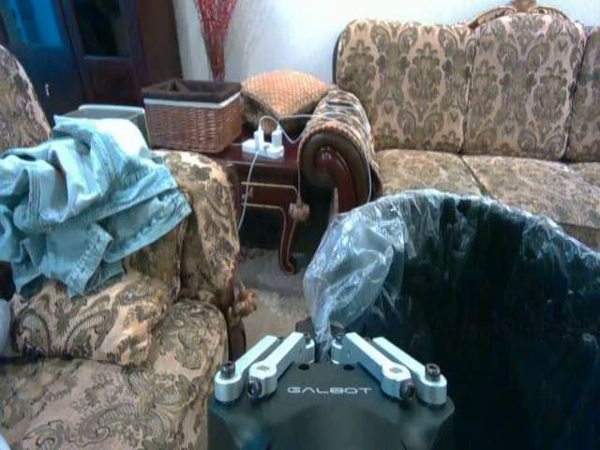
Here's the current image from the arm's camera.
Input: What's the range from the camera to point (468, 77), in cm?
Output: 166.8 cm
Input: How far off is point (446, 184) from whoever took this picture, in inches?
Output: 54.9 in
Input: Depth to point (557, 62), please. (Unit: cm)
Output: 158.0 cm
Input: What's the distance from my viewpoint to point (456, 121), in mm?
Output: 1708 mm
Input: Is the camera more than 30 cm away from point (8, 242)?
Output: yes
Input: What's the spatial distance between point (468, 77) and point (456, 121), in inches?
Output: 7.2 in
